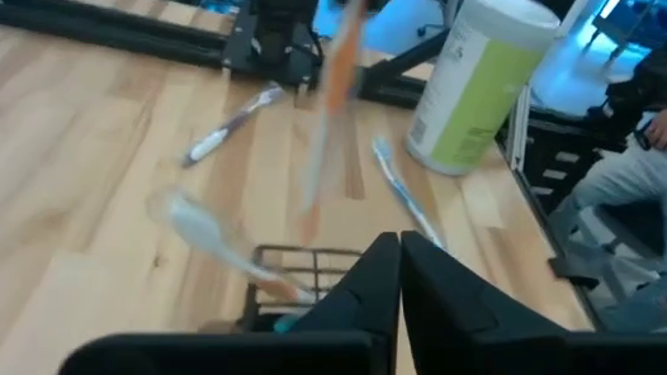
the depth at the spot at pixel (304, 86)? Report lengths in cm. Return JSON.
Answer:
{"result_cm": 58.9}
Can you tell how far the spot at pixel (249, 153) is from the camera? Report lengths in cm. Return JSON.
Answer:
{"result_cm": 47.3}
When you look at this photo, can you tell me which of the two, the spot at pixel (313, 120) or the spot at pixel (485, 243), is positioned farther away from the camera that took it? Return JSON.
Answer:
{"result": "spot at pixel (313, 120)"}
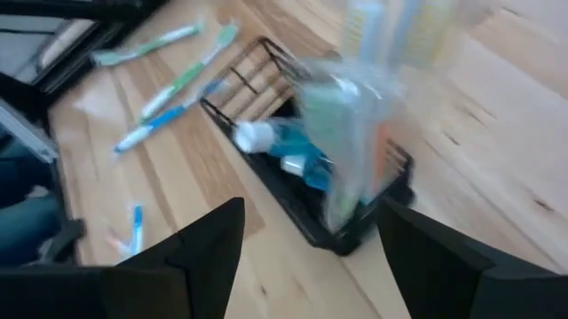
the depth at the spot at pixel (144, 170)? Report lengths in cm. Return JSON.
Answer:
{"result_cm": 36.5}
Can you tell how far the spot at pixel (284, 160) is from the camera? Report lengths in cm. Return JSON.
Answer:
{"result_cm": 24.8}
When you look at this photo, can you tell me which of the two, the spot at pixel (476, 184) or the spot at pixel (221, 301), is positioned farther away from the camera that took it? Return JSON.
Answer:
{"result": "spot at pixel (476, 184)"}
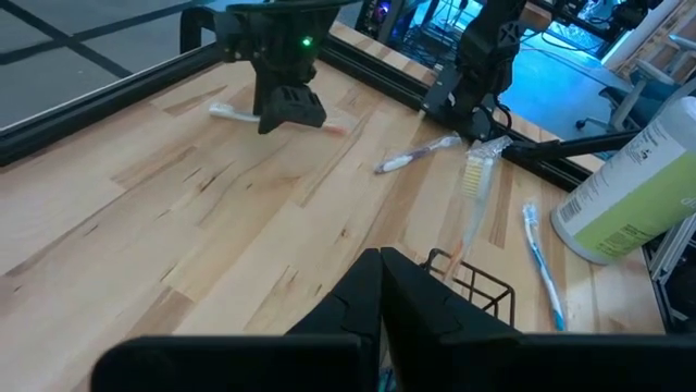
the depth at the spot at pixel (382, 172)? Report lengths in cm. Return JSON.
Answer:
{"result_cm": 48.4}
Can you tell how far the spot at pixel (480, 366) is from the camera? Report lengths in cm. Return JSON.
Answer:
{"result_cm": 4.4}
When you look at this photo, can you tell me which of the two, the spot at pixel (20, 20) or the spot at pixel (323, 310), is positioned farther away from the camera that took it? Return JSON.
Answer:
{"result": "spot at pixel (20, 20)"}
